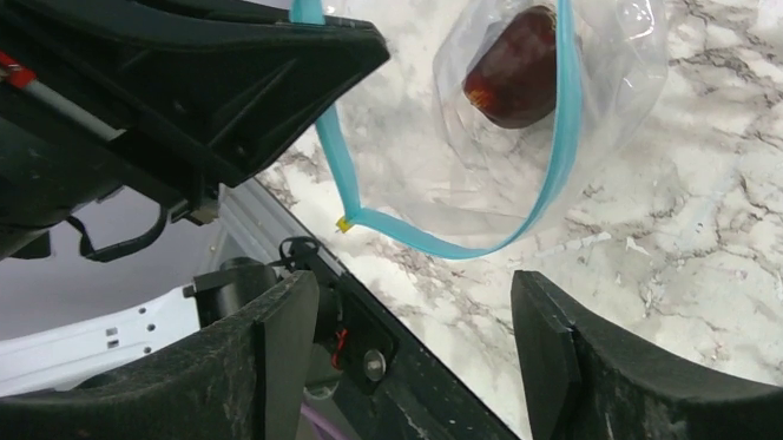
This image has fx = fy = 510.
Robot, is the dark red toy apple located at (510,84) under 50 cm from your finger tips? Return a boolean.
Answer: true
